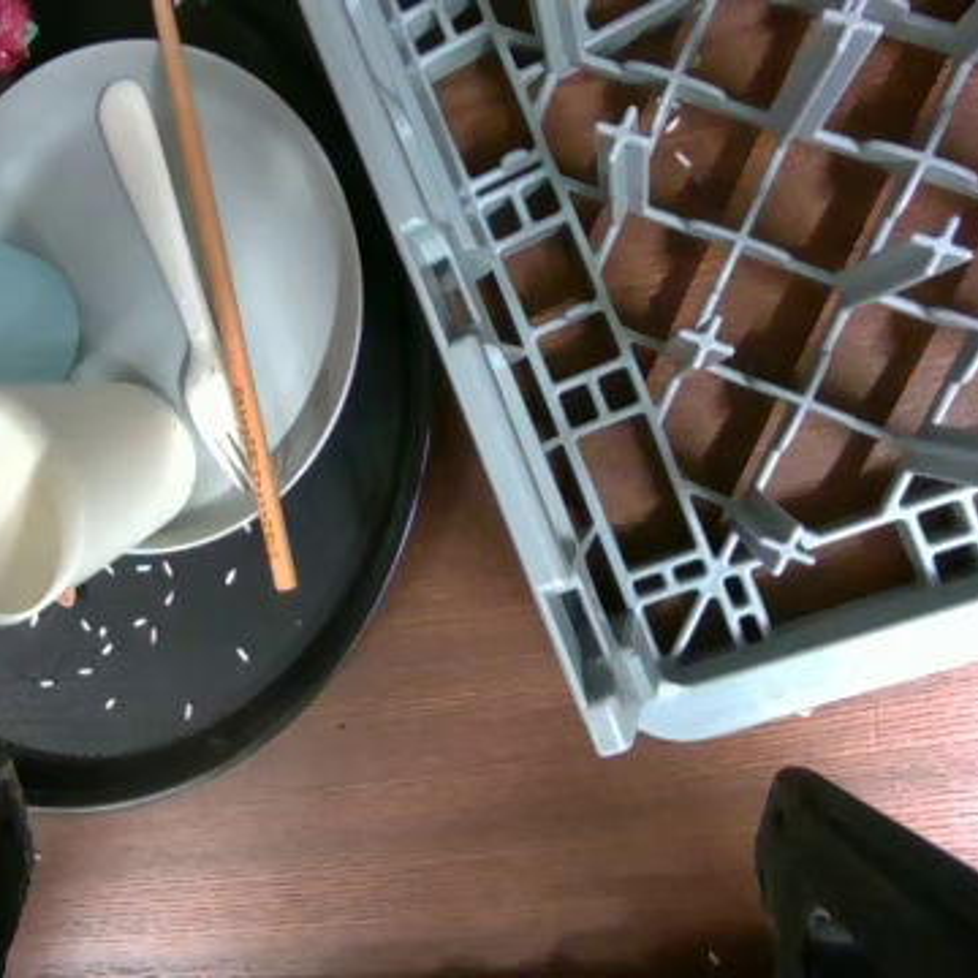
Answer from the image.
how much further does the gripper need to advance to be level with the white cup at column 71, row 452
18.5 cm
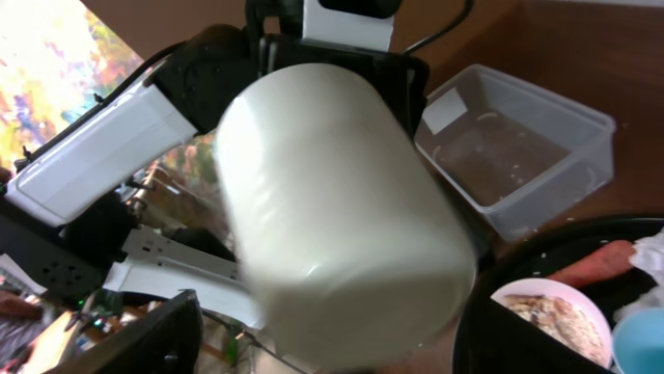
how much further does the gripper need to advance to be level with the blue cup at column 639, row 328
13.1 cm
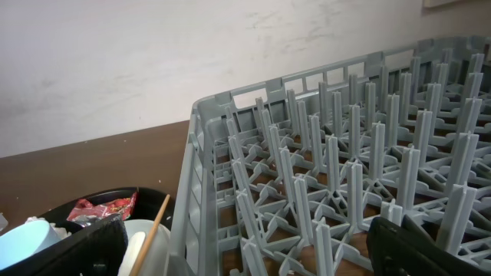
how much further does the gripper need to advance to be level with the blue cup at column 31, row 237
11.4 cm
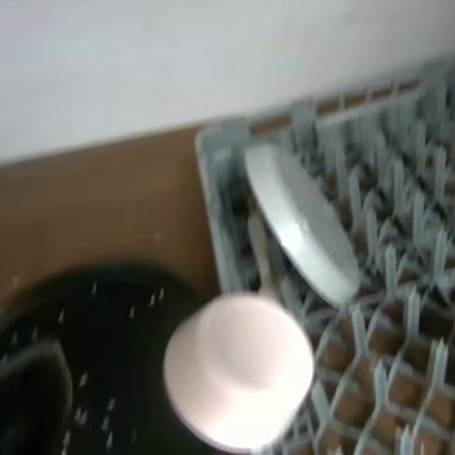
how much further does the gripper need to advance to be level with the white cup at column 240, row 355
17.9 cm
